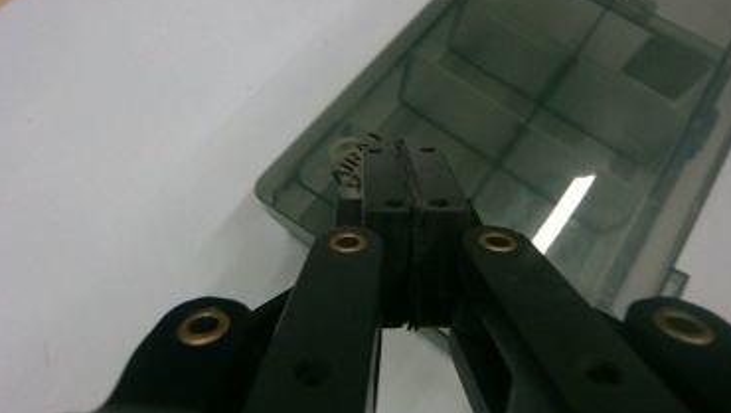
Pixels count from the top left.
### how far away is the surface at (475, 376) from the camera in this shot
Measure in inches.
3.0 in.

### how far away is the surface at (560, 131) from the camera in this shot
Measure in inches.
9.1 in.

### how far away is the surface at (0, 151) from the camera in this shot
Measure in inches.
8.5 in.

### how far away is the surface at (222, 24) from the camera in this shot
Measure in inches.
9.9 in.

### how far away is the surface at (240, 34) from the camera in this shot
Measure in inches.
9.8 in.

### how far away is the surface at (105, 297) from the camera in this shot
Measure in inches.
7.6 in.

